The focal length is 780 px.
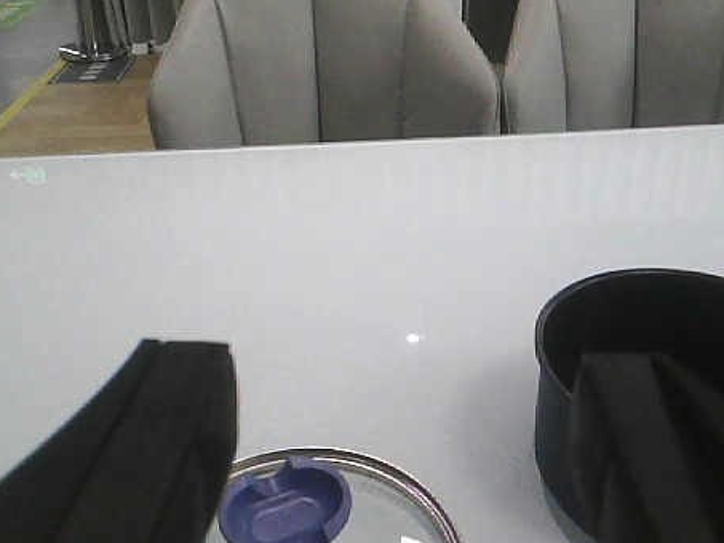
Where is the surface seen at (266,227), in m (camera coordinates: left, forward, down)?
(0.089, 0.738, -0.041)

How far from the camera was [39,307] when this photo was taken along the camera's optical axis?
0.632 meters

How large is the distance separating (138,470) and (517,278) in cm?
58.0

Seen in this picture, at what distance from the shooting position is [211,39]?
3.530 feet

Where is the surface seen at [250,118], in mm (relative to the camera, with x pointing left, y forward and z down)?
(162, 1136, -221)

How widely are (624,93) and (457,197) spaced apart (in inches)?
22.29

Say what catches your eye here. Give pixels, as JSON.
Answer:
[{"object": "lid", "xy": [334, 542]}]

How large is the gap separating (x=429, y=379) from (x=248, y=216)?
0.297 meters

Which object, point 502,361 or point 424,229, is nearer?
point 502,361

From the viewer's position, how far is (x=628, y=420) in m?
0.097

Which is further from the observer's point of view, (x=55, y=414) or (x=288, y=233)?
(x=288, y=233)

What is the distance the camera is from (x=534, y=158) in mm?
864

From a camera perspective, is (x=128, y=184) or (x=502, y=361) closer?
(x=502, y=361)

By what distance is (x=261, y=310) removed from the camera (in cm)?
61.9

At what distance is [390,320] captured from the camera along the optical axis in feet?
1.967

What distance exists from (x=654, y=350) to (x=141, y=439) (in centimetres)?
45.7

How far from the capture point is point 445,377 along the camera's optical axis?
53.7cm

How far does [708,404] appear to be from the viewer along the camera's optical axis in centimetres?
9.2
